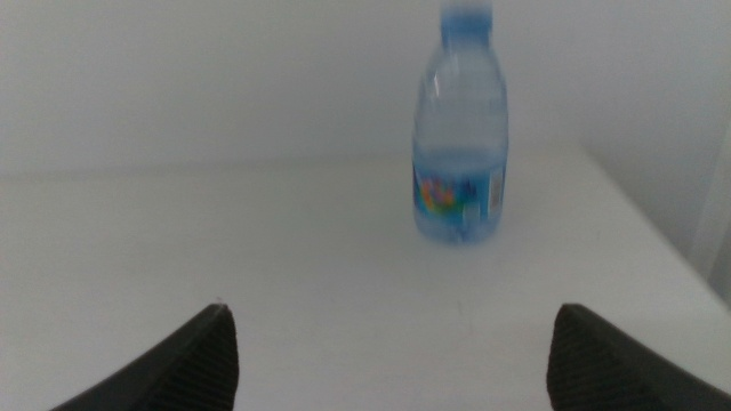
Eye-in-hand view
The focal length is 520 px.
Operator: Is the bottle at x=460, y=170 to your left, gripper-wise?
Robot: Nope
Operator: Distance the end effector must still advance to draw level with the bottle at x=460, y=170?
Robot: 22.8cm
